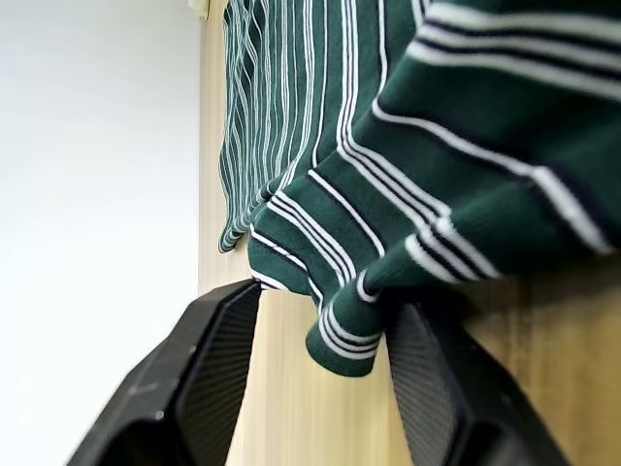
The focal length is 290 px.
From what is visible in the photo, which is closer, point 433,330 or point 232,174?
point 433,330

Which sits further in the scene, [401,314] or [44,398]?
[44,398]

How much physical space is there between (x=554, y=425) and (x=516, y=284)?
0.118 feet

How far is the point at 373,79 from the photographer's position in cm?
10.5

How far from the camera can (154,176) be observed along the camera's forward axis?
2.118ft

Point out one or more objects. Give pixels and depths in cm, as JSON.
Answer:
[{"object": "sleeve hem", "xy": [340, 340], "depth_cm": 9.2}]

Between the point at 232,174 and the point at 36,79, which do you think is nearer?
the point at 232,174

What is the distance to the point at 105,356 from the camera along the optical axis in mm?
580

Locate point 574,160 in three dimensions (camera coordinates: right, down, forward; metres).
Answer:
(0.059, -0.020, 0.066)

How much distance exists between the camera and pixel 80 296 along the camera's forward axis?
56.6cm

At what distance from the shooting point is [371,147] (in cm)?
8.4

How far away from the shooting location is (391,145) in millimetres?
80

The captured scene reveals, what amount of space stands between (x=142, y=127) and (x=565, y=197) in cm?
76.0

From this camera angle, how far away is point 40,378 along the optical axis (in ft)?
1.723

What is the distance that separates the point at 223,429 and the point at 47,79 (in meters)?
0.789

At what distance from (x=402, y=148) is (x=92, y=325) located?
69.3 cm

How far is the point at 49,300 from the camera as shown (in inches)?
21.31

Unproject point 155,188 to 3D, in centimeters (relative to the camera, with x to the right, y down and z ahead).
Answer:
(-34.6, -13.6, 64.5)
